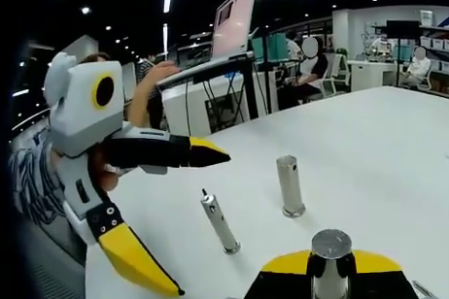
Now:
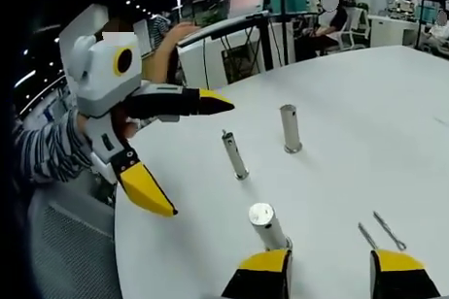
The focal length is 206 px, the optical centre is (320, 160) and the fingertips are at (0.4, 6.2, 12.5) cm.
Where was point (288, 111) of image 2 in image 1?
[287, 164]
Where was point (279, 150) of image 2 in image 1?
[276, 214]
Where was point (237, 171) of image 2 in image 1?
[225, 243]
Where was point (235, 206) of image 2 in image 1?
[227, 284]
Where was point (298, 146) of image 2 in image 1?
[301, 208]
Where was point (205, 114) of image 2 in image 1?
[197, 166]
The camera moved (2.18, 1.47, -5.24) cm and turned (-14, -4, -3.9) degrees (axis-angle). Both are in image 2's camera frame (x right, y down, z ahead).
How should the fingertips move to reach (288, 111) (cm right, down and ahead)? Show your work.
Match in image 1: (287, 164)
Lens distortion: small
Without the rotation = (287, 164) rotated by (14, 4, 3.9) degrees = (303, 111)
Shift in x = 303 - 288 = 15 px
Pixels from centre = 303 - 320 = -17 px
Depth = (focal length × move right - pixels from centre × move ahead) / shift = (206 × 2.18 - (-17) × (-5.24)) / 15 = (449.08 - 89.08) / 15 = 360 / 15 = 24.0 cm
Right of the camera ≈ -3.8 cm
Down from the camera ≈ -6.0 cm
From the fingertips = (right, down, depth) - fingertips = (-3.8, -6.0, 24.0) - (0.4, 6.2, 12.5) = (-4.2, -12.2, 11.5) cm
Would closing now pinch that exact spot? no
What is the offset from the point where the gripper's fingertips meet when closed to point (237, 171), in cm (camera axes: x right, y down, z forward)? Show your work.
Match in image 1: (225, 243)
Lens distortion: too large to triangulate
Estimated depth ≈ 23.9 cm
Right of the camera ≈ -10.2 cm
Down from the camera ≈ 1.3 cm
From the fingertips = (right, down, depth) - fingertips = (-10.2, 1.3, 23.9) - (0.4, 6.2, 12.5) = (-10.6, -4.9, 11.4) cm
Would closing now pinch that exact spot? no
